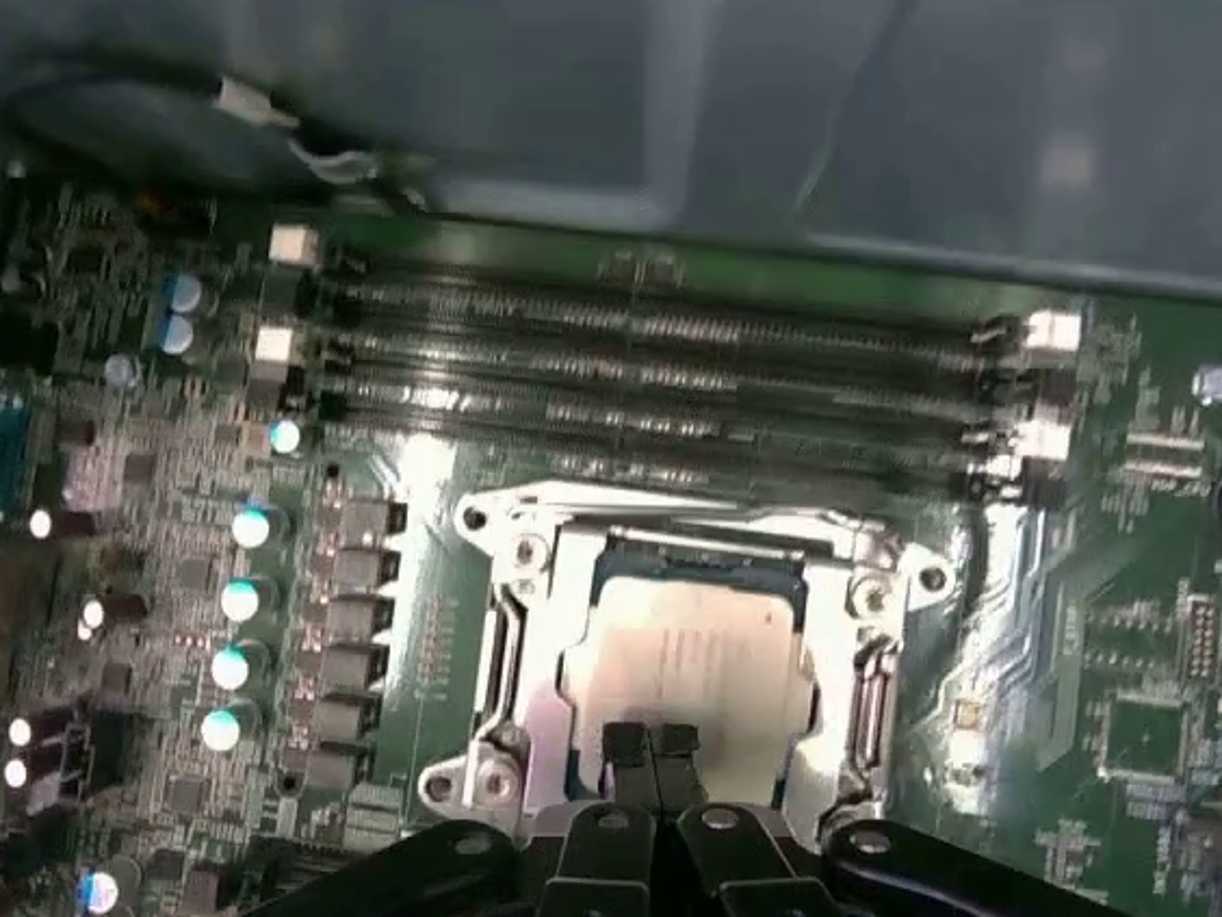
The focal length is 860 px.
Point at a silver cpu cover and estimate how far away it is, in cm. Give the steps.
Location: (735, 621)
Edges: (483, 651), (892, 696)
Size in the image = sqrt((892 - 483)^2 + (696 - 651)^2) = 411 px
Actual size: about 8.1 cm
Depth = focal length * actual size / size in the image = 860 * 8.1 / 411 = 16.9 cm
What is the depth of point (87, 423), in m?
0.19
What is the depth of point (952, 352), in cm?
17.4
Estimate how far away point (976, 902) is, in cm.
9.4
